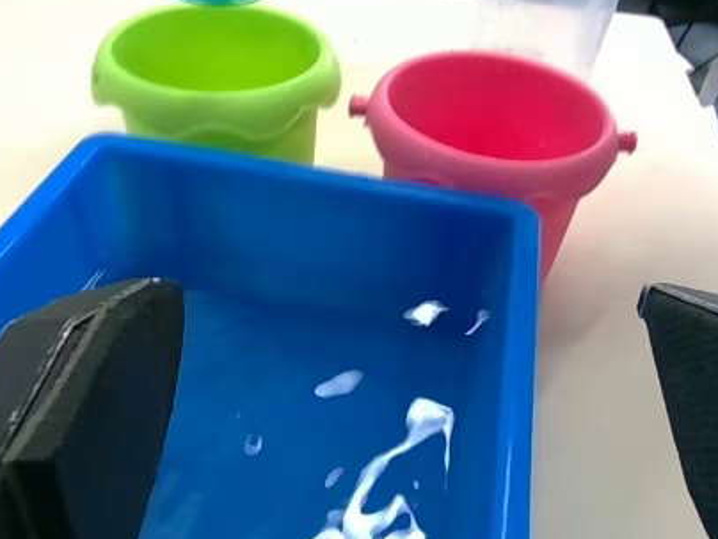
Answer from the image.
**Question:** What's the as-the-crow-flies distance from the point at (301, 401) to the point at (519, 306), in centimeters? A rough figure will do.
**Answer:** 10

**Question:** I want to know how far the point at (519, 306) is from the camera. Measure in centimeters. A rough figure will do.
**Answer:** 25

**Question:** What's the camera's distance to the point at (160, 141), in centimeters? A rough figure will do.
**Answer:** 31

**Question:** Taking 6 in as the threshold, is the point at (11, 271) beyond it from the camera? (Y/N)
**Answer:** Y

